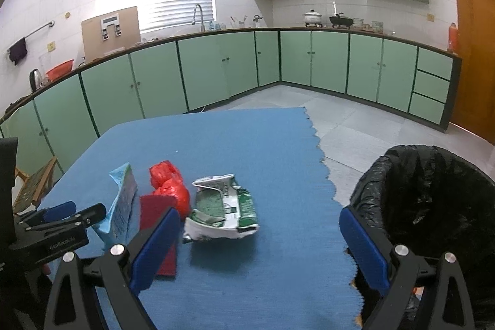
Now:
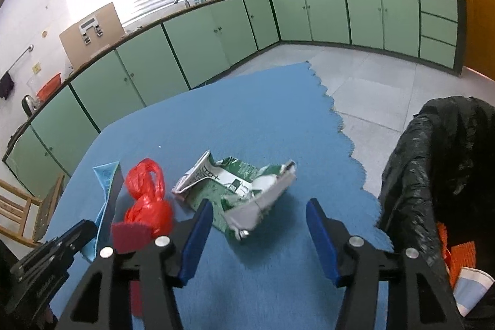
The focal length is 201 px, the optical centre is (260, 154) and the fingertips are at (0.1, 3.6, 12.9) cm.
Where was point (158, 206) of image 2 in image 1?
[182, 193]
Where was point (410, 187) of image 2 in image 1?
[365, 198]
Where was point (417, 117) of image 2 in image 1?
[380, 157]
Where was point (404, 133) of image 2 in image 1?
[369, 168]
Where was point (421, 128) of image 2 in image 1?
[381, 164]
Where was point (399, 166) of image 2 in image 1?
[360, 188]
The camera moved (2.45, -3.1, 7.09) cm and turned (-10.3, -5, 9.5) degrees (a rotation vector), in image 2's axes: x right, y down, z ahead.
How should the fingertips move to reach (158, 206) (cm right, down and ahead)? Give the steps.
Match in image 1: (182, 193)
Lens distortion: too large to triangulate
Depth ≈ 15.5 cm
Right of the camera ≈ -8.9 cm
Down from the camera ≈ 4.6 cm
From the fingertips = (right, down, depth) - fingertips = (-8.9, 4.6, 15.5) - (0.1, 3.6, 12.9) = (-9.0, 1.0, 2.6) cm
Between the fingers? no
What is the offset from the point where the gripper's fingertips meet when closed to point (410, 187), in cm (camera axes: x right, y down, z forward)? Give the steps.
Match in image 1: (365, 198)
Lens distortion: large, but it mostly cancels out here
With the camera's turn undone = (365, 198) rotated by (10.3, 5, -9.5) degrees = (390, 143)
Parallax in y = 143 - 187 = -44 px
Pixels from centre = 143 - 154 = -11 px
Depth = (focal length * move down - pixels from centre * move ahead) / parallax = (201 * (-3.1) - (-11) * 7.09) / (-44) = (-623.1 - (-77.99)) / (-44) = -545.11 / (-44) = 12.4 cm
Right of the camera ≈ 11.8 cm
Down from the camera ≈ 2.6 cm
From the fingertips = (right, down, depth) - fingertips = (11.8, 2.6, 12.4) - (0.1, 3.6, 12.9) = (11.7, -1.0, -0.5) cm
Between the fingers? no
